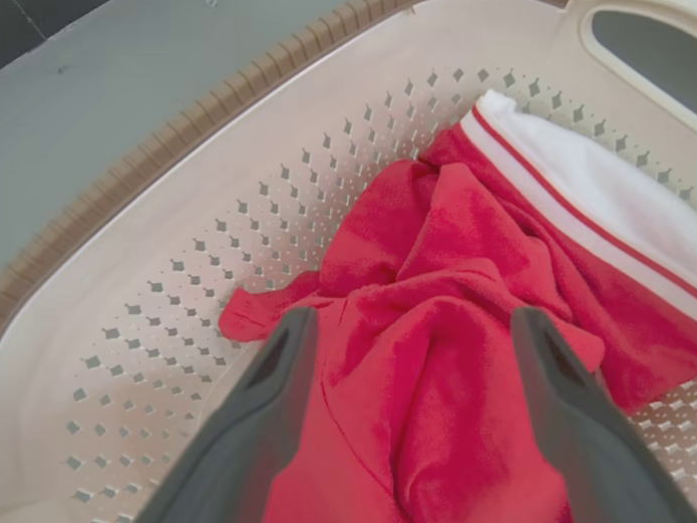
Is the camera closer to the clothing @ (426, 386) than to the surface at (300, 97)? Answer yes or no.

Yes.

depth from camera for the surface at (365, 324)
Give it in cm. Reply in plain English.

It's 16.9 centimetres away.

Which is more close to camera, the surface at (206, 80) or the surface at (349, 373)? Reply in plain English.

The surface at (349, 373).

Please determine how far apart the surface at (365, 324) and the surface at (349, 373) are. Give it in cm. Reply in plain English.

About 1.7 centimetres.

